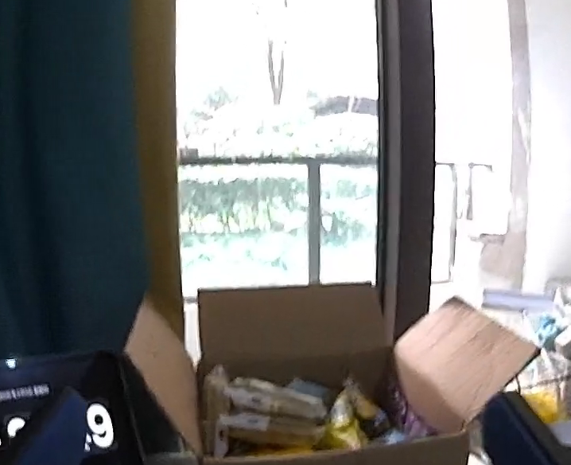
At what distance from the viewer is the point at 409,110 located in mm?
684

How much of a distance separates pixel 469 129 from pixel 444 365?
19.52 inches

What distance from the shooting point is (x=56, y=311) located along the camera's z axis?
51.9 centimetres

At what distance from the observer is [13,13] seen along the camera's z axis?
1.446ft

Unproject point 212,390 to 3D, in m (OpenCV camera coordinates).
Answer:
(-0.078, 0.168, 0.495)

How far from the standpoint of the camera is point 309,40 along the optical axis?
74.8 centimetres

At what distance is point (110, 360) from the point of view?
1.766ft

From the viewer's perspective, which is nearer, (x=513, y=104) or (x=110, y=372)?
(x=110, y=372)

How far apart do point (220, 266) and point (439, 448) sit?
47.7cm

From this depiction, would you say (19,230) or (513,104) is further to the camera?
(513,104)

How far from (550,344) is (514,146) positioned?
43.2 cm

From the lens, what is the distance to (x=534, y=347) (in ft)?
1.542

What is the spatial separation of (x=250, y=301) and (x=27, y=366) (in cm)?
32.1

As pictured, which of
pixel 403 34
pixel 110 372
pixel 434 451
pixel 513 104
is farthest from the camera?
pixel 513 104

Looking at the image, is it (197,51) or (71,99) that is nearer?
(71,99)

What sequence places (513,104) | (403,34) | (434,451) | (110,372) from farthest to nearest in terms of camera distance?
(513,104) → (403,34) → (110,372) → (434,451)

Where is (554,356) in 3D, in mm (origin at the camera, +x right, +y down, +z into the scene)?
(385, 171, 600)

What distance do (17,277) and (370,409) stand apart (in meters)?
0.444

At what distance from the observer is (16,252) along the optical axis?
0.490m

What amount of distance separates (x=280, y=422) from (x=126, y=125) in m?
0.354

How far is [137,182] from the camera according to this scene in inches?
20.65

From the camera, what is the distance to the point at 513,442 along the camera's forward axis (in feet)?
0.298

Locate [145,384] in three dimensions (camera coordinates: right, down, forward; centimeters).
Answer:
(-11.9, 12.8, 38.6)
